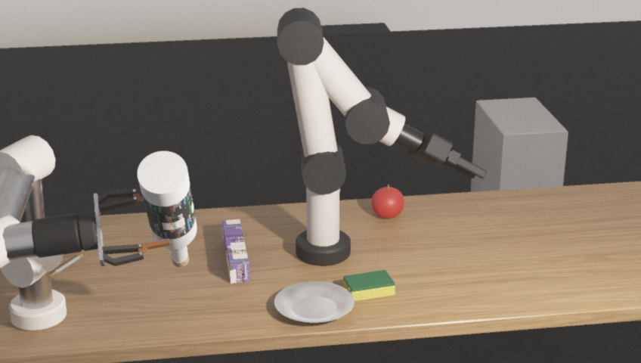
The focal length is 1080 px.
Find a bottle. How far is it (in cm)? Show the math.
Pixel: (168, 202)
Opposite edges: (147, 214), (192, 204)
Apparent size = √((192 - 147)² + (214 - 204)²) = 46 px
True size ≈ 7.2 cm
Distance = focal length × true size / apparent size = 1080 × 7.2 / 46 = 169.0 cm
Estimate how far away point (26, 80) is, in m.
6.01
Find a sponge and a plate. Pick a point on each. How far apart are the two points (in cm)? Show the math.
Sponge: at (370, 285), depth ≈ 206.6 cm
Plate: at (314, 302), depth ≈ 205.7 cm
Offset in the image plane ≈ 11.0 cm
Depth offset = 206.6 - 205.7 = 0.9 cm
Total distance = √(offset in the image plane² + depth offset²) = √(11.0² + 0.9²) = 11.0 cm
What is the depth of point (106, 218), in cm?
239.5
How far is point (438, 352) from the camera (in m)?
3.51
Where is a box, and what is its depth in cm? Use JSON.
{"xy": [235, 251], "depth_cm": 216.4}
